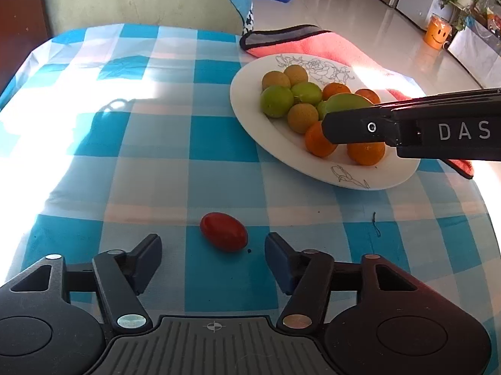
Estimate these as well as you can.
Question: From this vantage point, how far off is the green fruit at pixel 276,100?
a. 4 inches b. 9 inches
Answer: b. 9 inches

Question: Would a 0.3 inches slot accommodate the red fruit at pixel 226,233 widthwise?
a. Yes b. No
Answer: b. No

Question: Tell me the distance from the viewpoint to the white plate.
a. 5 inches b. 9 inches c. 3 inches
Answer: b. 9 inches

